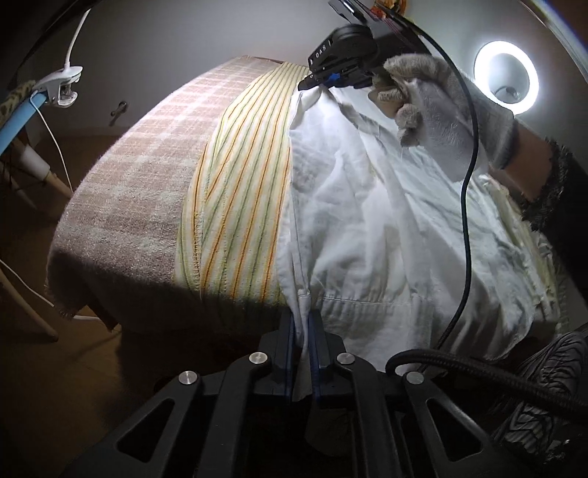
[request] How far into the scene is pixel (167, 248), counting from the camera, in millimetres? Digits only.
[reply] 119
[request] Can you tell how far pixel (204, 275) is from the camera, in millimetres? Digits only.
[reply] 118
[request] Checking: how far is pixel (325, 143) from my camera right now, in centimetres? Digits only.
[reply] 20.2
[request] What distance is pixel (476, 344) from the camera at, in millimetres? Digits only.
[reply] 155
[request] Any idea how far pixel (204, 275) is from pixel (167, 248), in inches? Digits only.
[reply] 1.2
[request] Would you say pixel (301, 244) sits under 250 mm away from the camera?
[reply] yes
